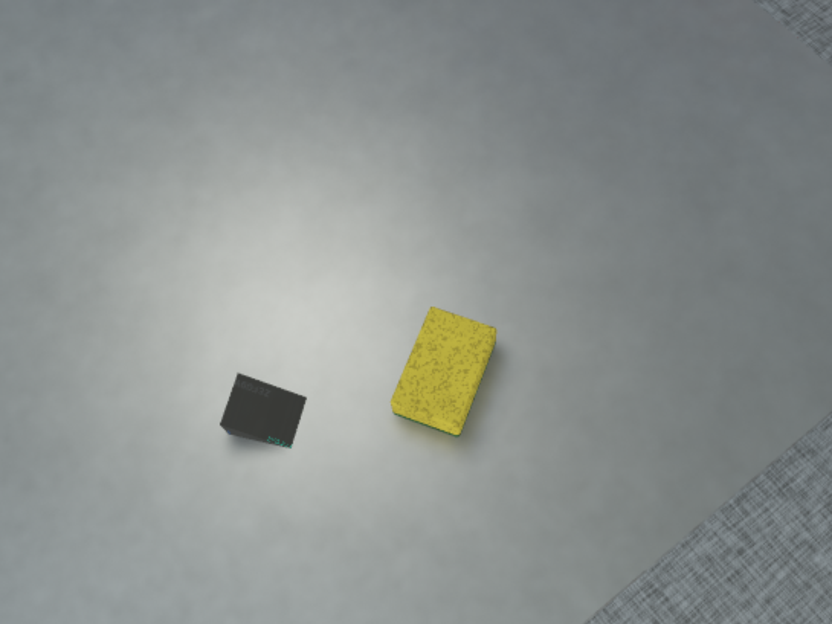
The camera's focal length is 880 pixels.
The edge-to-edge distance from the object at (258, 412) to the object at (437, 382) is 0.083m.
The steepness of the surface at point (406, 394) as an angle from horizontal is 0°.
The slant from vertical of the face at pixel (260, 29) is 90°.
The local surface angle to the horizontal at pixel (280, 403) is 27°.
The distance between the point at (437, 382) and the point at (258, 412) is 0.167m.
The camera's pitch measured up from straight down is 24°.
